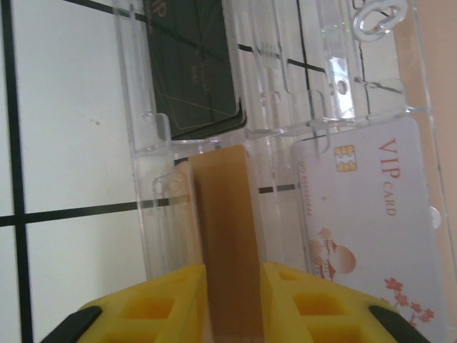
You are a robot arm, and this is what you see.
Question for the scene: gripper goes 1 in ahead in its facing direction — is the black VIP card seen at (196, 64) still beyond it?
Yes.
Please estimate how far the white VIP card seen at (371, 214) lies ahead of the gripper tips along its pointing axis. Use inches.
I'd say 1.2 in.
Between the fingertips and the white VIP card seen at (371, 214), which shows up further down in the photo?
The fingertips are further down in the photo.
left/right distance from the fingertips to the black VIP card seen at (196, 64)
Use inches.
Probably 0.6 in to the left.
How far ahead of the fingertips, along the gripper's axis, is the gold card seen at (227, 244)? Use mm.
It's 26 mm.
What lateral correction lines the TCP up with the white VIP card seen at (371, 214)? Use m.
0.058 m to the right, roughly.
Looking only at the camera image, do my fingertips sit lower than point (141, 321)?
No.
